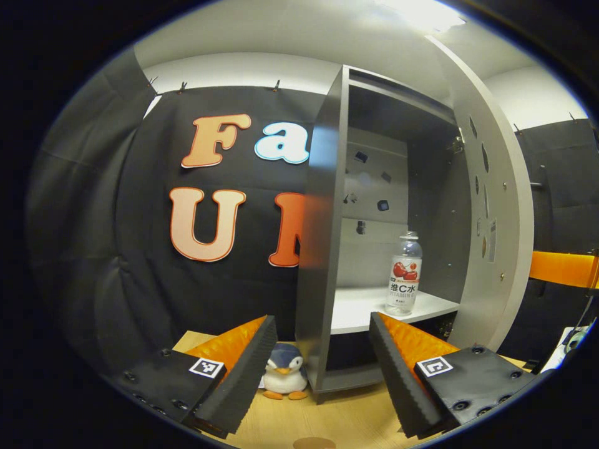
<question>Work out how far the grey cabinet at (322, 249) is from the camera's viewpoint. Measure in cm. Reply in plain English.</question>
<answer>Its depth is about 32.1 centimetres.</answer>
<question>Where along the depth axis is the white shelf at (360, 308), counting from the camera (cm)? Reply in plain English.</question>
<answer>It's about 38.6 centimetres away.</answer>
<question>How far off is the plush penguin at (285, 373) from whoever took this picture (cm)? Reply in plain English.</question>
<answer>About 31.5 centimetres.</answer>
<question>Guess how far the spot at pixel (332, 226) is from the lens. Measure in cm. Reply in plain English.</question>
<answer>The camera is 28.4 centimetres from the spot at pixel (332, 226).</answer>
